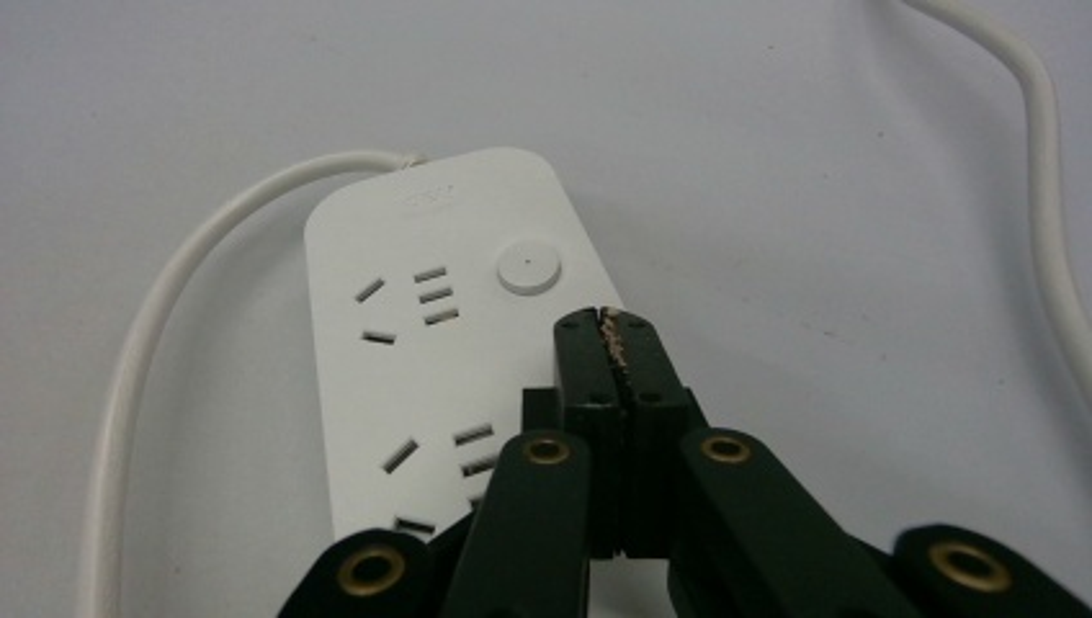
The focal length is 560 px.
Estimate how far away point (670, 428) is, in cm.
7.5
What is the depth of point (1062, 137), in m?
0.195
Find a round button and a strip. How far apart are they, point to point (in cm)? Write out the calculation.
Round button: at (526, 271), depth ≈ 12.8 cm
Strip: at (428, 320), depth ≈ 12.5 cm
Offset in the image plane ≈ 2.4 cm
Depth offset = 12.8 − 12.5 = 0.3 cm
Total distance = √(offset in the image plane² + depth offset²) = √(2.4² + 0.3²) = 2.4 cm
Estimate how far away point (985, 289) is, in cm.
16.0
